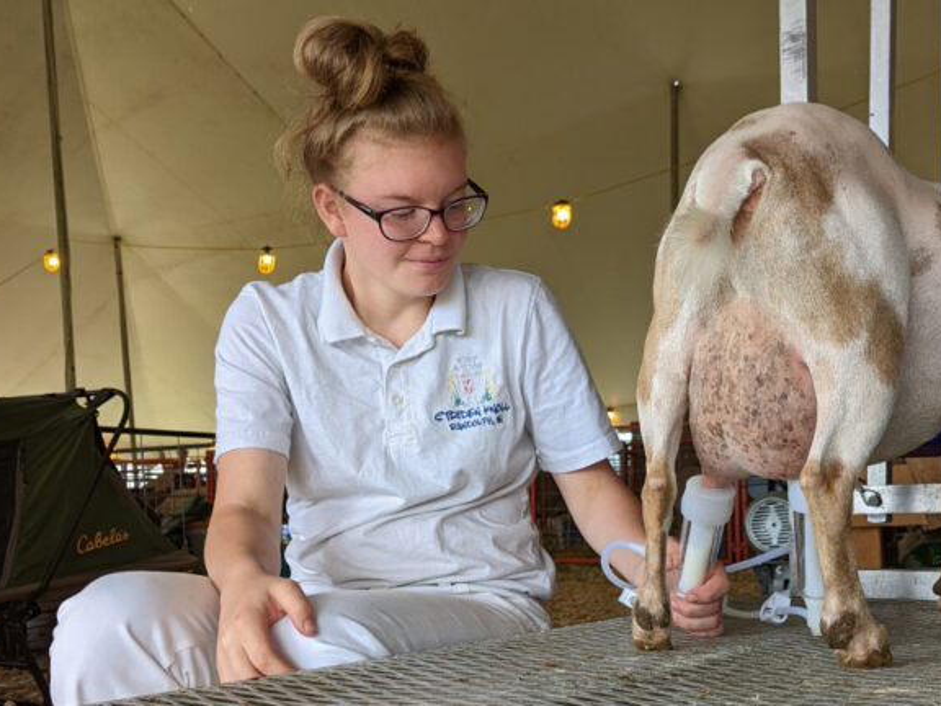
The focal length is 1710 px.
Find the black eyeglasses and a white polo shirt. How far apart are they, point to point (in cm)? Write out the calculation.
Black eyeglasses: pixel (423, 214), depth ≈ 159.7 cm
White polo shirt: pixel (410, 425), depth ≈ 166.9 cm
Offset across the image ≈ 20.0 cm
Depth offset = 166.9 - 159.7 = 7.2 cm
Distance = √(offset across the image² + depth offset²) = √(20.0² + 7.2²) = 21.3 cm
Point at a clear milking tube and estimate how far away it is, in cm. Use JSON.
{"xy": [701, 528], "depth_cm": 135.2}
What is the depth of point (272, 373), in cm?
168.7
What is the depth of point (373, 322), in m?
1.718
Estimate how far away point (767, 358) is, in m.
1.231
